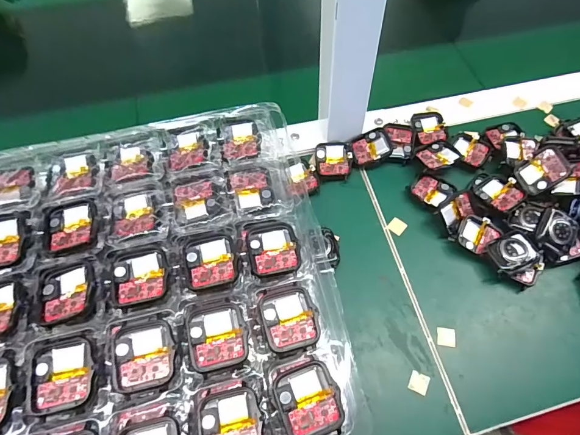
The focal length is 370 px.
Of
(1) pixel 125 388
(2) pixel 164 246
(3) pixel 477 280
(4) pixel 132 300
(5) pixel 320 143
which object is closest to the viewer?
(1) pixel 125 388

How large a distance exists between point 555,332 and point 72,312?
0.394 m

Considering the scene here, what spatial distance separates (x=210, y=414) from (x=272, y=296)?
8.5cm

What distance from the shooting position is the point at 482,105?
0.432 metres

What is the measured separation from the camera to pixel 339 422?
21.9 centimetres

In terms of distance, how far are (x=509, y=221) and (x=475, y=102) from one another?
16.8cm

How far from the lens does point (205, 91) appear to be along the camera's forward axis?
508 mm

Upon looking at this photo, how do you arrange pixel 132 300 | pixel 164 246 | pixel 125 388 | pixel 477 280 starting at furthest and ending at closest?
pixel 477 280, pixel 164 246, pixel 132 300, pixel 125 388

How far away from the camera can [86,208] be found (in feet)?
1.009

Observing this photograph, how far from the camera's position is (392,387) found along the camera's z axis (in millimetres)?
289

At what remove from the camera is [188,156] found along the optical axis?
13.40 inches

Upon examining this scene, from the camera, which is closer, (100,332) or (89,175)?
(100,332)

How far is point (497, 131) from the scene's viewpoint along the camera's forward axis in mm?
404

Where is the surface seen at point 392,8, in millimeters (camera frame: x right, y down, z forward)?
(324, -651, 1179)

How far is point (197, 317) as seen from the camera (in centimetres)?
25.8

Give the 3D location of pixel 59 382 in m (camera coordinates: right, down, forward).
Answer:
(-0.146, 0.106, 0.240)

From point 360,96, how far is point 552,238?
8.75 inches

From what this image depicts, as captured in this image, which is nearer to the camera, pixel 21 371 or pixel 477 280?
pixel 21 371

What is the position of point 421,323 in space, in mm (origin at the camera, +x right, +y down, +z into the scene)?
(117, 94, 314)

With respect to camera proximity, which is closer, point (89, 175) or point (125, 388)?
point (125, 388)

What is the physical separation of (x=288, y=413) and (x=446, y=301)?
7.06 inches

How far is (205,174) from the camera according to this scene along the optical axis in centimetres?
32.8

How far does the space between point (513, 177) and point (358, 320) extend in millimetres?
214
